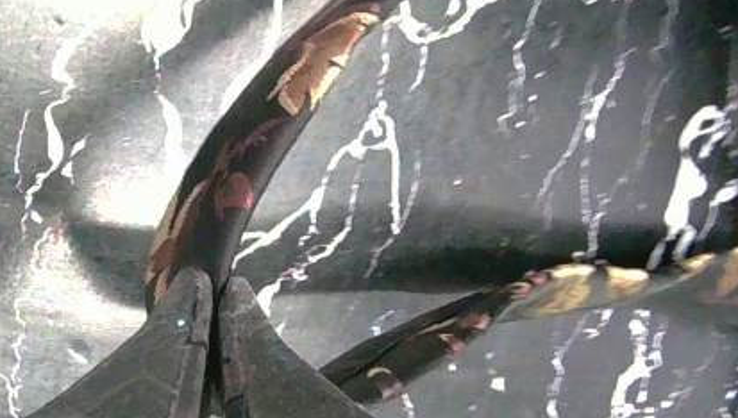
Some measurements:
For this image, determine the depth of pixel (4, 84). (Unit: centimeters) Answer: approx. 16.7 centimeters
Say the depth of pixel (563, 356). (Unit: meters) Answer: approx. 0.306 meters
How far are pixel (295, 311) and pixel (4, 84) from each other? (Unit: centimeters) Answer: approx. 10.7 centimeters
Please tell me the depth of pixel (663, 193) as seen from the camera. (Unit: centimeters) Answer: approx. 31.4 centimeters
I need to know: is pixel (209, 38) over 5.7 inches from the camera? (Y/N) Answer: Y
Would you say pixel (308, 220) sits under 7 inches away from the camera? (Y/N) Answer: N
